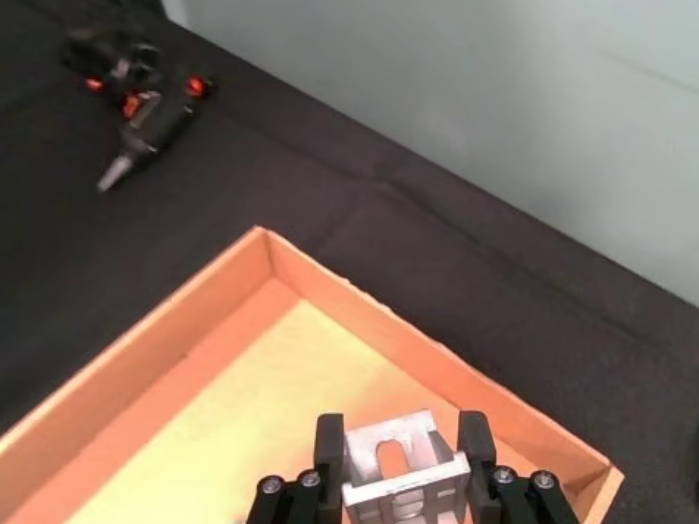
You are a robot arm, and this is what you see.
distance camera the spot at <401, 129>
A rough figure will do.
about 81 centimetres
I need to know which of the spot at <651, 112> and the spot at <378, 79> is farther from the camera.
the spot at <378, 79>
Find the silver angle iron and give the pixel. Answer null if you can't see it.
<401, 486>
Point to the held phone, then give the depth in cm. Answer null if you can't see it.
null
